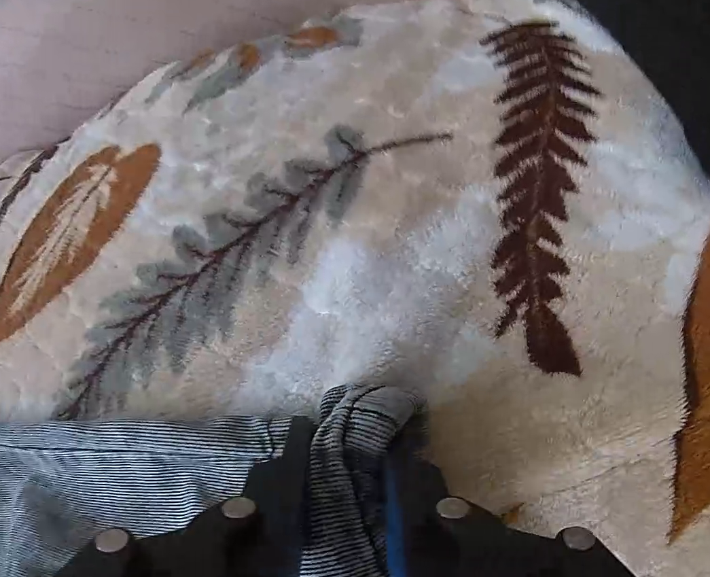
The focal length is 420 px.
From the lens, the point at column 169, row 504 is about 12.2 centimeters away.
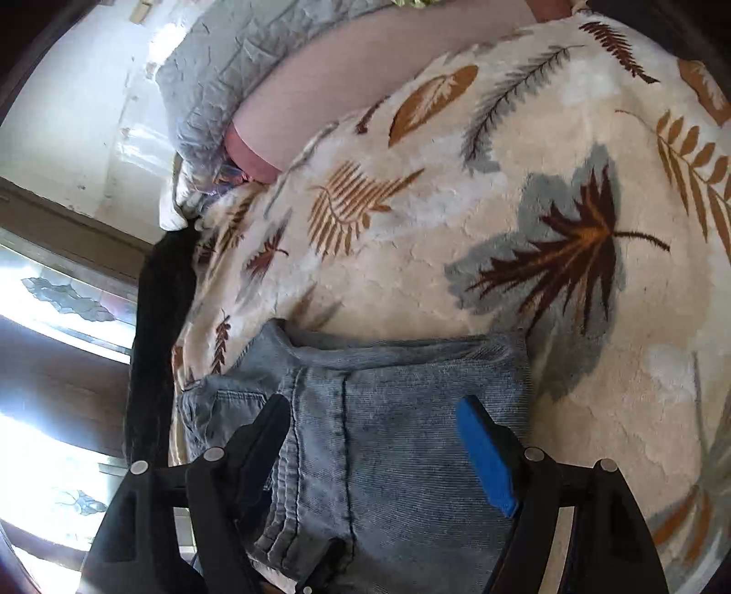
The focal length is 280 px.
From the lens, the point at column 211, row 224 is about 62.6 centimeters away.
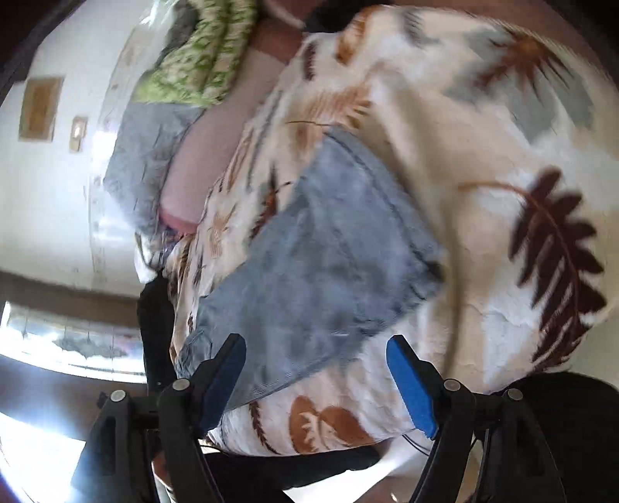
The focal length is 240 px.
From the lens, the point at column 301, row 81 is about 32.6 centimeters away.
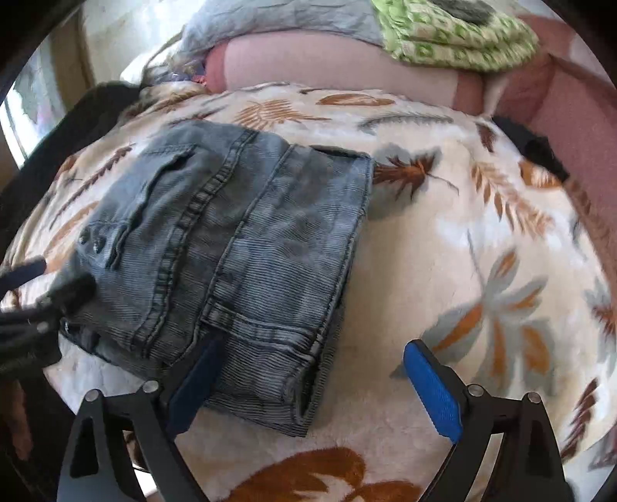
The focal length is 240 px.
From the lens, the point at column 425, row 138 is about 26.6 centimeters away.
